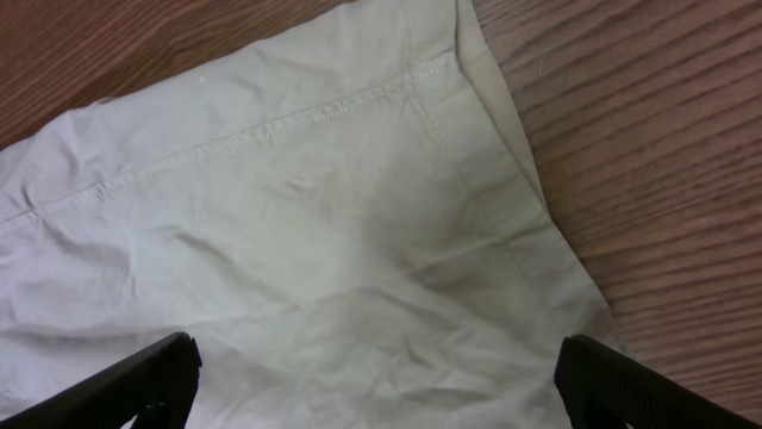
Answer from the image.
how far left or right do the fingers have to go to be in line with the cloth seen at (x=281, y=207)
Give it in cm.
6.0 to the left

How much more forward travel do the fingers need to be level with the cloth? Give it in cm. Leave out the unit.
14.6

